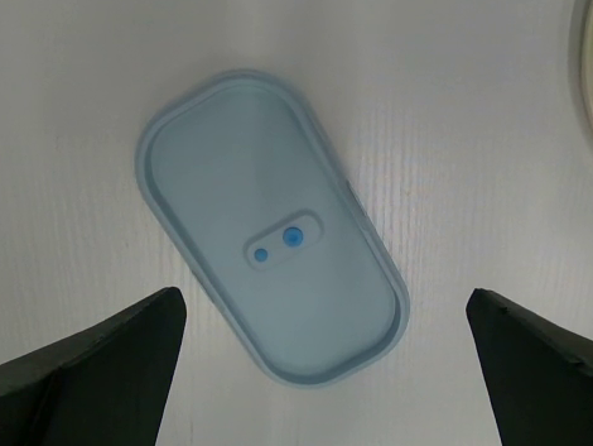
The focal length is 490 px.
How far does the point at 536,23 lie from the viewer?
259 millimetres

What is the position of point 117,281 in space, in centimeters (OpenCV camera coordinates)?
(-10.2, 3.4, 29.1)

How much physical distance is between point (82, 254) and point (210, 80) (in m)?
0.12

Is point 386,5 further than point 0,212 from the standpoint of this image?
No

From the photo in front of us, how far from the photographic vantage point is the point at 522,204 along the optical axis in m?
0.28

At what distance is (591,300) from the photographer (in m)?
0.29

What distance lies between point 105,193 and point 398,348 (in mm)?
194

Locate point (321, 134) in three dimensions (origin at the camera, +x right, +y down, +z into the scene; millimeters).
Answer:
(14, -48, 271)

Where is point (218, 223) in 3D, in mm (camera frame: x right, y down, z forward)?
(-43, 0, 282)

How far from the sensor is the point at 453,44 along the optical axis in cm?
26.2

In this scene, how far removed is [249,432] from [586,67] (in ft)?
0.96

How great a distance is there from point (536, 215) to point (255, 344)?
185mm

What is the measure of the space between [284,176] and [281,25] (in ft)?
0.26

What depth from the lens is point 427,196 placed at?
280mm

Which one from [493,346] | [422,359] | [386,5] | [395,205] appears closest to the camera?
[493,346]

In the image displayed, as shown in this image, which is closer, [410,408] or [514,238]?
[514,238]

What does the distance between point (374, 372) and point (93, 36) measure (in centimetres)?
24.7

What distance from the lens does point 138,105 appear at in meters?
0.27

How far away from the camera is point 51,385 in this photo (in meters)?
0.08

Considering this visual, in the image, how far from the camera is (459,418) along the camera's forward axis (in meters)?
0.31

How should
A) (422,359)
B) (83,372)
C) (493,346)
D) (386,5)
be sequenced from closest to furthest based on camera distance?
(83,372)
(493,346)
(386,5)
(422,359)

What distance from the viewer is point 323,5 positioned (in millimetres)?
258

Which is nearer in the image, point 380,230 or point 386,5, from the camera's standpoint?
point 386,5
